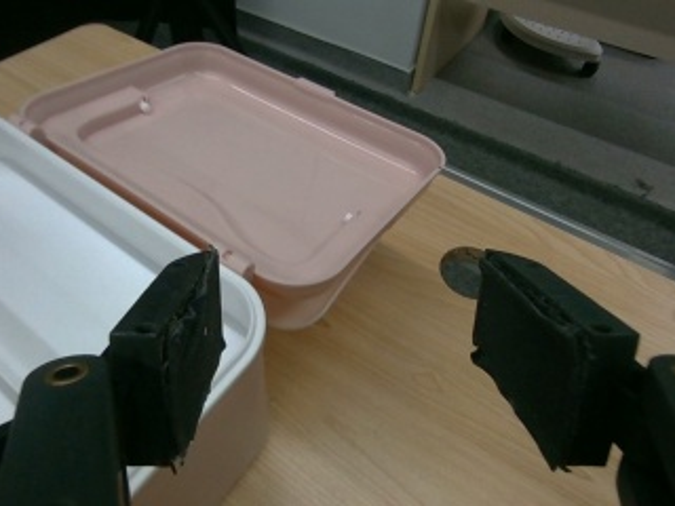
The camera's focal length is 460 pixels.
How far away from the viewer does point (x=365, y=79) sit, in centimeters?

approx. 161.0 centimeters

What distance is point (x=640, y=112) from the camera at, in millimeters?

approx. 1565 millimeters

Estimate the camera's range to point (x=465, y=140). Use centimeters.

approx. 142.4 centimeters

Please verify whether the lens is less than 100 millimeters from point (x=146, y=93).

no

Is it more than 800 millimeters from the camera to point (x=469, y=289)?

no

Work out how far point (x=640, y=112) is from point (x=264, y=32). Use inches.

approx. 53.1 inches

